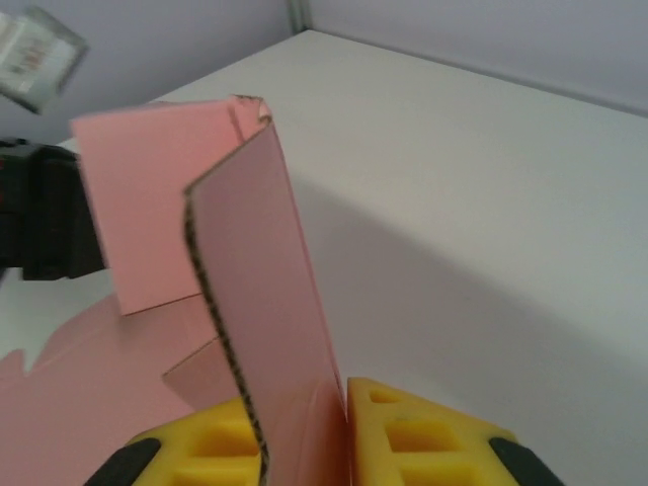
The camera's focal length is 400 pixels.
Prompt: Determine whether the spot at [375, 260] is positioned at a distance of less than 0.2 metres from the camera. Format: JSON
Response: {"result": false}

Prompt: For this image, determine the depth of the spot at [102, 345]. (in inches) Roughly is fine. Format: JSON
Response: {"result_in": 12}

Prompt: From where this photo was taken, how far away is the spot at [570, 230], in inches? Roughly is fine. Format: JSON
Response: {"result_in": 13}

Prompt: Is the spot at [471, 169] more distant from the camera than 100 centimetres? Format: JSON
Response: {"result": false}

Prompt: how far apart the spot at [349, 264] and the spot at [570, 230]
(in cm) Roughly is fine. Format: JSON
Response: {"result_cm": 19}

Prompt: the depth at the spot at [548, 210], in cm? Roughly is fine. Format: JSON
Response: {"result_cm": 36}

